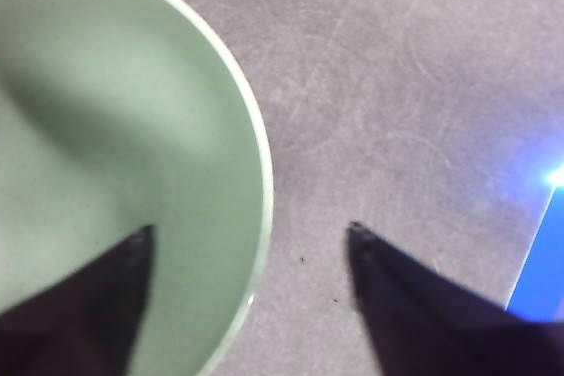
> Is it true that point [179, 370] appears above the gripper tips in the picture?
no
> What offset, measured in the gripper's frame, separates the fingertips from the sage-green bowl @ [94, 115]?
0.079 m left, 0.006 m up, 0.105 m forward
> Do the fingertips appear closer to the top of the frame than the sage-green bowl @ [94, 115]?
no
